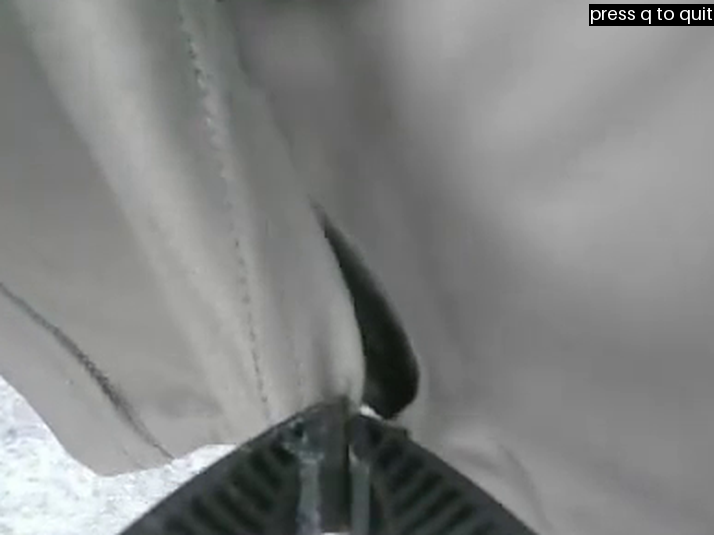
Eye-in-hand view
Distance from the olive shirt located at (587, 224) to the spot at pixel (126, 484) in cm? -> 13.5
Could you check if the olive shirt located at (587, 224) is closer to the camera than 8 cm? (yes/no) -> No.
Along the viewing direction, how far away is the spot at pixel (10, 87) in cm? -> 16.8
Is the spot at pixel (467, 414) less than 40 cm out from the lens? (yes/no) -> Yes.
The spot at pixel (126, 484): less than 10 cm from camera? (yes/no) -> No.
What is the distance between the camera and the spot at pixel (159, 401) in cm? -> 19.3
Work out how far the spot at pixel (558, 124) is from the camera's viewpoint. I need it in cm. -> 16.5
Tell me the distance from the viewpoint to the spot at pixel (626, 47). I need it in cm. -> 15.8
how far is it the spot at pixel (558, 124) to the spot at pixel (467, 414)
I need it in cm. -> 7.2
